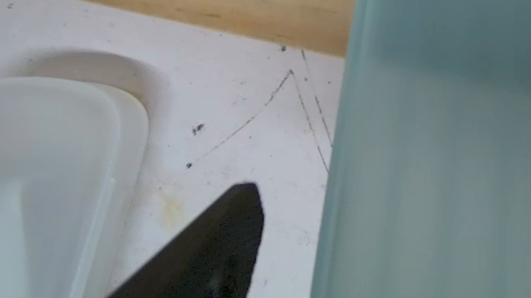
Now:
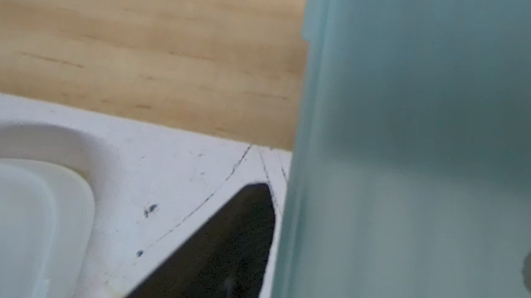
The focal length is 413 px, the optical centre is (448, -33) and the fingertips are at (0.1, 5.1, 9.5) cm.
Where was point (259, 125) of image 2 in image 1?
[313, 33]
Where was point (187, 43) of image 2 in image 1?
out of view
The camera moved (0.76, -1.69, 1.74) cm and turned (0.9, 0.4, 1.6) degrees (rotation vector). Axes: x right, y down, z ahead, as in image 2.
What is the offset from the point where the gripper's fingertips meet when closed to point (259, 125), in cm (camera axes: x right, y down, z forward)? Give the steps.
Same point in image 1: (313, 33)
Lens distortion: small
Corrected for the turn = (313, 33) rotated by (-0.9, -0.4, -1.6) degrees = (311, 44)
Parallax in y = 44 - 125 = -81 px
Pixels from centre = 44 - (-33) = 77 px
Depth = (focal length · move down - pixels from centre · move ahead) / parallax = (413 · (-1.69) - 77 · 1.74) / (-81) = (-697.97 - 133.98) / (-81) = -831.95 / (-81) = 10.3 cm
Right of the camera ≈ -4.7 cm
Down from the camera ≈ 3.7 cm
Offset = (right, down, depth) - fingertips = (-4.7, 3.7, 10.3) - (0.1, 5.1, 9.5) = (-4.8, -1.4, 0.8) cm
Would closing now pinch that exact spot? maybe
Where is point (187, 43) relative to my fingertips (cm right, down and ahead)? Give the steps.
Same point in image 1: out of view, so can't triangulate
Depth by eye ≈ 11.5 cm
Right of the camera = (x - centre x) · depth / focal length = (187 - 448) · 11.5 / 413 = -7.3 cm
Down from the camera = (y - centre y) · depth / focal length = (43 - (-33)) · 11.5 / 413 = 2.1 cm
Offset = (right, down, depth) - fingertips = (-7.3, 2.1, 11.5) - (0.1, 5.1, 9.5) = (-7.4, -3.0, 2.0) cm
Would closing now pinch that exact spot? no
